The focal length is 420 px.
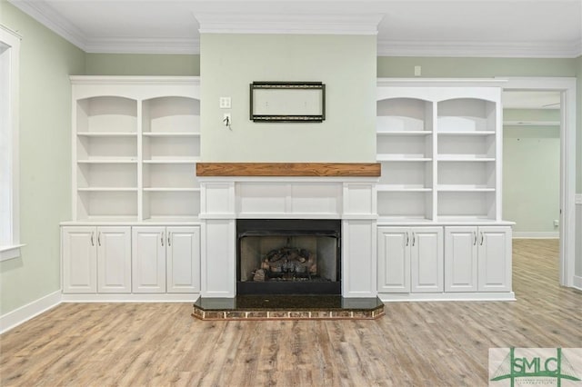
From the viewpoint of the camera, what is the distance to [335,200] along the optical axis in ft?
13.8

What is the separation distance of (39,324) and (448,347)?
3.39 meters

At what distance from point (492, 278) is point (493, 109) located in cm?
185

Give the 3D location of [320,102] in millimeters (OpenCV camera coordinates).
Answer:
(294, -910, 4184)

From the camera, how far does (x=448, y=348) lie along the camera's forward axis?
310cm

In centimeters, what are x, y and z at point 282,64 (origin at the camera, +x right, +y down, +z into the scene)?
(-9, -130, 420)

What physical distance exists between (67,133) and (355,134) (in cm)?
301

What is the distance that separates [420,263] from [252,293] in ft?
5.83

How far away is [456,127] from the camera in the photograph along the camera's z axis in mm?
4844

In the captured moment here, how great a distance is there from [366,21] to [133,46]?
8.51 ft

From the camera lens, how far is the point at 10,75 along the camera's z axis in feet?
11.6

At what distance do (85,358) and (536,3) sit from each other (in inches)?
185

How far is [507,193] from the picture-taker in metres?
9.15

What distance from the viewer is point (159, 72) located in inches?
188

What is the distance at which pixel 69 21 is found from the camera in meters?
4.21

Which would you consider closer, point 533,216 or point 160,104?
point 160,104

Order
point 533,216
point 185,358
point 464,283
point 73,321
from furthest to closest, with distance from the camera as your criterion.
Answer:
point 533,216 → point 464,283 → point 73,321 → point 185,358

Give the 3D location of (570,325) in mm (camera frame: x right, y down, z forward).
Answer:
(2410, 1140, 3619)

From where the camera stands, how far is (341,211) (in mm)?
4168

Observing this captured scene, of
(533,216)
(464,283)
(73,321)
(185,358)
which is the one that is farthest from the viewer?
(533,216)

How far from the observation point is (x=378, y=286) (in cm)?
439

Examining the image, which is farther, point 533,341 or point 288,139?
point 288,139

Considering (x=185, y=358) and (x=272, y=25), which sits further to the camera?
(x=272, y=25)
